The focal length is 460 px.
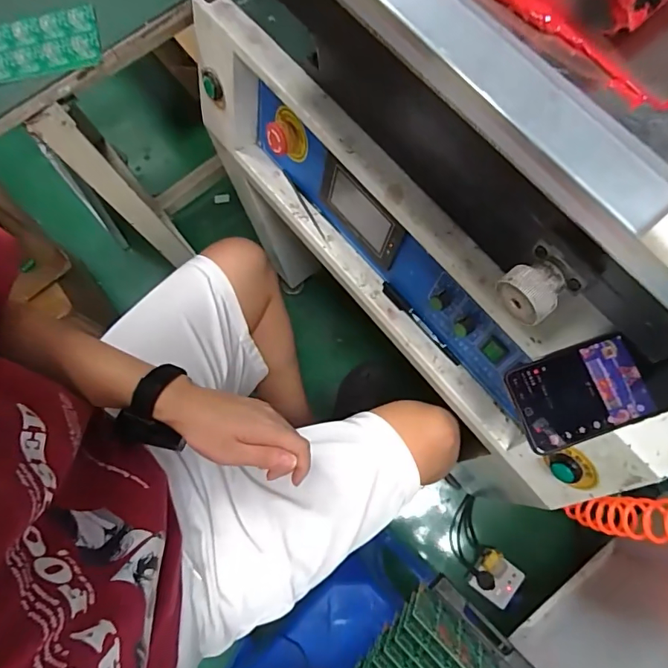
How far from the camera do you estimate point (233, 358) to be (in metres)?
0.683

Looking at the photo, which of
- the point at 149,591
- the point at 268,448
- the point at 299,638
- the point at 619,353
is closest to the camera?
the point at 149,591

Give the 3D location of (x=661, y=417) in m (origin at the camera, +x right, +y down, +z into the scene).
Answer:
(0.281, 0.072, 0.372)

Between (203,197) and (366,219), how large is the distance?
636mm

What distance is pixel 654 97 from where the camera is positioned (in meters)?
0.228

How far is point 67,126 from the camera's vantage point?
1.982 feet

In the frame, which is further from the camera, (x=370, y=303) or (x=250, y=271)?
(x=250, y=271)

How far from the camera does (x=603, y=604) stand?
0.790 m

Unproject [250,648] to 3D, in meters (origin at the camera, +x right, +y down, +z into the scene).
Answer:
(-0.124, 0.468, 0.668)

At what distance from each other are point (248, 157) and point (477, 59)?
1.624 ft

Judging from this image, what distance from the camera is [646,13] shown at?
0.218 metres

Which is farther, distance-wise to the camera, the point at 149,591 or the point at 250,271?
the point at 250,271

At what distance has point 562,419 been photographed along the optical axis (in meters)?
0.375

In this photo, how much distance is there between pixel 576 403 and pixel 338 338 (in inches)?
31.38

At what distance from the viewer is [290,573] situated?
0.508 m

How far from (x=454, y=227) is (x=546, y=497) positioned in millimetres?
318

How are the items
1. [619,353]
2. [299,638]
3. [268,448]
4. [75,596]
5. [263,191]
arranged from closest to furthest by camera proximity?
1. [75,596]
2. [619,353]
3. [268,448]
4. [299,638]
5. [263,191]

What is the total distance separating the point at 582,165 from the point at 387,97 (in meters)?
0.381

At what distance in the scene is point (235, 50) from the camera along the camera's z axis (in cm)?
54.9

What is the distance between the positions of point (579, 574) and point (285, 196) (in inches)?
36.20

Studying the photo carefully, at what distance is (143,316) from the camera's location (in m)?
0.686

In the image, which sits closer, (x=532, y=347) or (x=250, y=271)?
(x=532, y=347)

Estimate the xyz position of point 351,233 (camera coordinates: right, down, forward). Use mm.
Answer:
(24, -128, 597)
